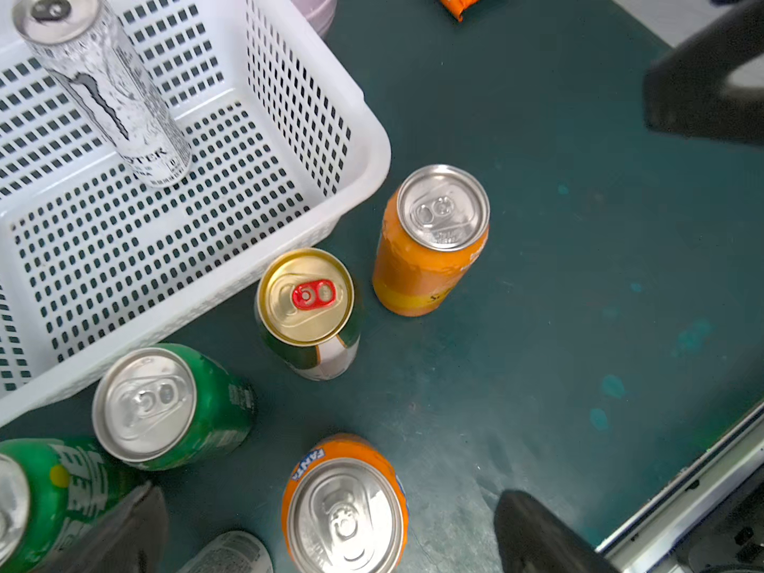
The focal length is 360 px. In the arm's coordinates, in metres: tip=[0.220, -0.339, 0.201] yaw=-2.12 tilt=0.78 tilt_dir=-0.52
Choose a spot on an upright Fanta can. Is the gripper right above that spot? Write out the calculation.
Upright Fanta can: at (344, 525)
Spot straight below the gripper: (336, 477)
Gap right in the image ~ 0.003 m
Gap up in the image ~ -0.019 m
Image right, in the arm's axes = (cos(yaw), sin(yaw)) = (cos(-2.12), sin(-2.12)) = (-0.522, -0.853)
Image up, in the arm's axes = (-sin(yaw), cos(yaw)) = (0.853, -0.522)
Move = gap right * image right + gap up * image up = 0.003 * (-0.522, -0.853) + (-0.019) * (0.853, -0.522) = (-0.018, 0.007) m
New position = tip + move = (0.220, -0.339) + (-0.018, 0.007) = (0.202, -0.332) m
Length of the move = sqrt((-0.018)**2 + 0.007**2) = 0.019 m
Lined up (within 0.02 m)? 0.019 < 0.02, so yes
